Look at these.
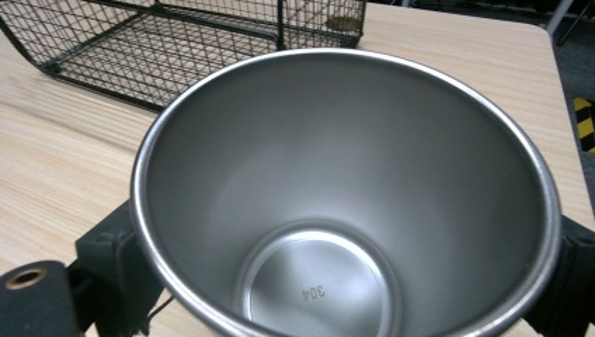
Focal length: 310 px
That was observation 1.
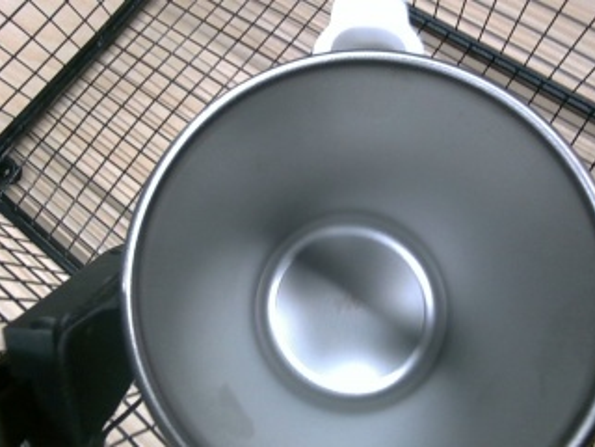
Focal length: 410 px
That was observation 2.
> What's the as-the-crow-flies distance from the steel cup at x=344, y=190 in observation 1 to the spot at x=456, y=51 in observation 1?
34.1 centimetres
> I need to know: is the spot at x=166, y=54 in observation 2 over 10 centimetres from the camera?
yes
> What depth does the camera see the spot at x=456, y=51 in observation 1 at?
36.6 centimetres
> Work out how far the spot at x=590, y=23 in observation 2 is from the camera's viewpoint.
19.6 centimetres
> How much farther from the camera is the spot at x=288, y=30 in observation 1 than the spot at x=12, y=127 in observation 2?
17.5 centimetres
